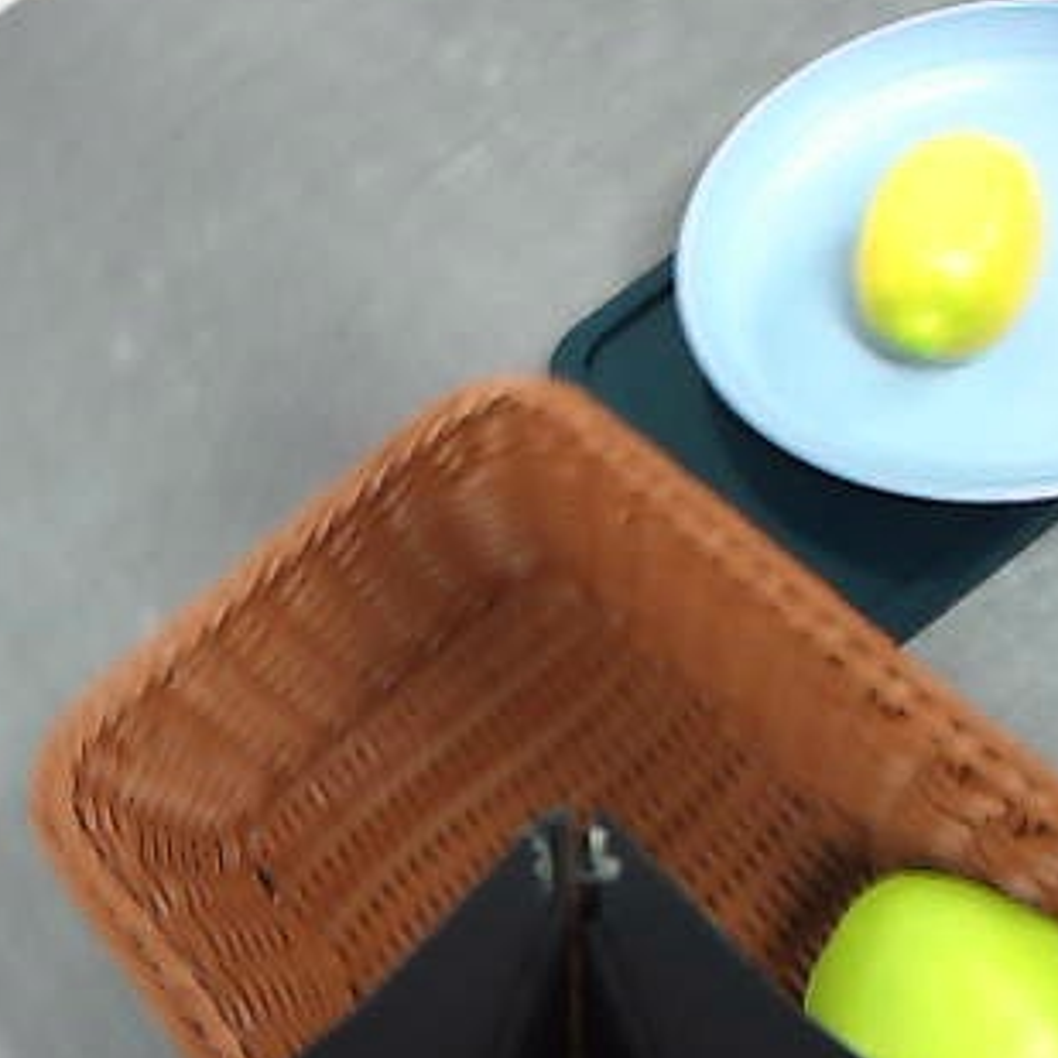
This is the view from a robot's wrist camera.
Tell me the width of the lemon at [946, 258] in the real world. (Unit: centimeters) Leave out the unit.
5.3
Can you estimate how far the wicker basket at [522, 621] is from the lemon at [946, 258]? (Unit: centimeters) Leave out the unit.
16.8
